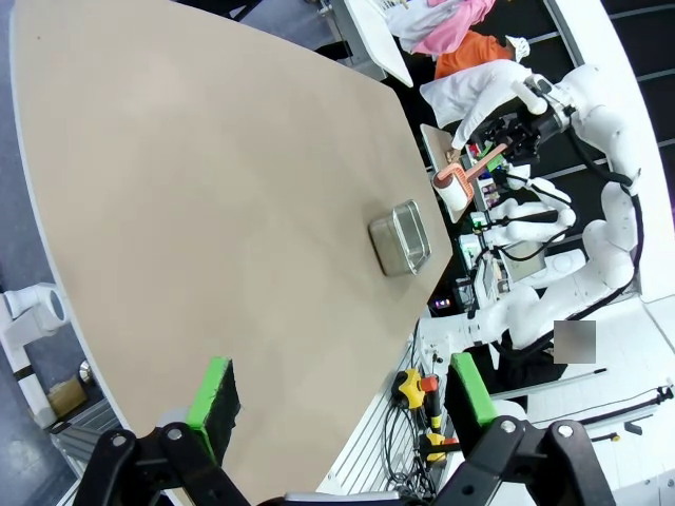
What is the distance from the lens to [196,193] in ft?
1.16

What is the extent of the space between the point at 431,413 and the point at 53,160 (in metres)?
1.09

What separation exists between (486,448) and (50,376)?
1135 millimetres

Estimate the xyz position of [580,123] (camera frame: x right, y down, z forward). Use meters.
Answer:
(0.493, -0.273, 0.632)

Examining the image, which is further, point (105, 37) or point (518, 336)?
point (518, 336)

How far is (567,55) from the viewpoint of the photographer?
3.67 meters

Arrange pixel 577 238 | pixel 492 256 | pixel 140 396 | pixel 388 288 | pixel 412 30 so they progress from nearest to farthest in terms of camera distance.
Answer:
pixel 140 396, pixel 388 288, pixel 412 30, pixel 492 256, pixel 577 238

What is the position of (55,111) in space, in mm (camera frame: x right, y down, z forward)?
(-222, -116, 228)

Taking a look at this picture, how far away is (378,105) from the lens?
3.188 ft

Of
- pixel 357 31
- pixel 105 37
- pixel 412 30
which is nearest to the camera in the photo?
pixel 105 37

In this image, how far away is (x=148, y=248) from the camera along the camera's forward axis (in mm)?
290

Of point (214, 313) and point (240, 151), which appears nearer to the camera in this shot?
point (214, 313)

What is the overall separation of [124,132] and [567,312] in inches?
42.20

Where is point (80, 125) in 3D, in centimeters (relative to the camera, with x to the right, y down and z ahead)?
(-20.7, -10.7, 24.8)

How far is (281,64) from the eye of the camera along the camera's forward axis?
56.6 centimetres

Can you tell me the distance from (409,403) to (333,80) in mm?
781

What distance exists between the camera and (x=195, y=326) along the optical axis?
31.3 centimetres

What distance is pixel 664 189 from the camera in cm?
314.8

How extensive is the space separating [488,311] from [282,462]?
36.82 inches

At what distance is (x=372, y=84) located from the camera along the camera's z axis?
0.99 m

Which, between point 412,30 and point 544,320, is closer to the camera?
point 544,320

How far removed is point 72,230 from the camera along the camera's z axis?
231 millimetres

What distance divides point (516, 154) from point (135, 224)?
0.69m
